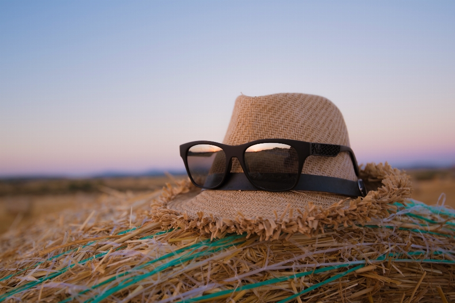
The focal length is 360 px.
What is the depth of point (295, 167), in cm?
36.5
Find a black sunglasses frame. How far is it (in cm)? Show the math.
Position in the image: (242, 148)
Opposite edges: (183, 158), (353, 153)
Apparent size = √((353 - 183)² + (158 - 153)²) = 170 px
Physical size ≈ 18.0 cm
Distance = focal length × physical size / apparent size = 360 × 18.0 / 170 = 38.1 cm
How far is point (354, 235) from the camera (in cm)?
35.6
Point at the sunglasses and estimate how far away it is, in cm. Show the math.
Position in the image: (265, 165)
Opposite edges: (181, 157), (358, 173)
Apparent size = √((358 - 181)² + (173 - 157)²) = 178 px
Physical size ≈ 18.7 cm
Distance = focal length × physical size / apparent size = 360 × 18.7 / 178 = 37.8 cm
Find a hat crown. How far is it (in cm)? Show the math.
Position in the image: (293, 127)
Opposite edges: (234, 109), (349, 145)
Apparent size = √((349 - 234)² + (145 - 109)²) = 121 px
Physical size ≈ 13.4 cm
Distance = focal length × physical size / apparent size = 360 × 13.4 / 121 = 39.9 cm
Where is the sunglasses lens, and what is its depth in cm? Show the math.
Position in the image: (272, 165)
Opposite edges: (245, 155), (298, 176)
Apparent size = √((298 - 245)² + (176 - 155)²) = 57 px
Physical size ≈ 6.0 cm
Distance = focal length × physical size / apparent size = 360 × 6.0 / 57 = 37.9 cm
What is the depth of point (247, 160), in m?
0.377
